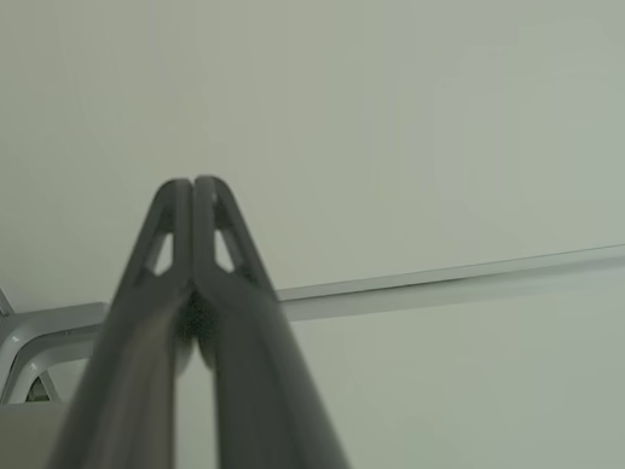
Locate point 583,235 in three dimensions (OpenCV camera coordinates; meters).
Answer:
(0.391, -0.004, 0.948)

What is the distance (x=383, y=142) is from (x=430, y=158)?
7.2cm

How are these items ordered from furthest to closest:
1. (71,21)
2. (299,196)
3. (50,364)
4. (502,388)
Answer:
(502,388) > (50,364) > (299,196) > (71,21)

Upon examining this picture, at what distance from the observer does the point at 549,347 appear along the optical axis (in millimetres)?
1094

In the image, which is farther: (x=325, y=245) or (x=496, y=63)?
(x=325, y=245)

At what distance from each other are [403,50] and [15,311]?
0.725 metres

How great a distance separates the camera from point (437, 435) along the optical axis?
1256mm

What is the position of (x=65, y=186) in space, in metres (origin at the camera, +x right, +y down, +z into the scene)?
(-0.338, -0.063, 0.778)

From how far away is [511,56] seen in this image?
734 mm

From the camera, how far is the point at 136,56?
2.182 feet

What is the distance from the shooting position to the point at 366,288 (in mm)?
976

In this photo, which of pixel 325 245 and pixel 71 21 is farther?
pixel 325 245

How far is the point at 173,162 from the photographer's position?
0.770 meters

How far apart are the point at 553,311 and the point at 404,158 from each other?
1.300 feet

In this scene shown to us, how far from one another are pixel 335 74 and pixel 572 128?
32.3cm

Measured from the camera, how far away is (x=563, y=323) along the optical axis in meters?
1.053

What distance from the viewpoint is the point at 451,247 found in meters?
0.934

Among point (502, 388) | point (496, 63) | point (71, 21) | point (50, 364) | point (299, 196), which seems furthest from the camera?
point (502, 388)

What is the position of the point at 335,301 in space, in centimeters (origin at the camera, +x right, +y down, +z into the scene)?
(3.4, 10.5, 99.2)

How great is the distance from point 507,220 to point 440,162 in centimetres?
15.5

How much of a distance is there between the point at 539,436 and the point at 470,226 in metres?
0.574

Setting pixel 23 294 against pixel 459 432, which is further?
pixel 459 432

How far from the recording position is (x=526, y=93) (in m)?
0.772
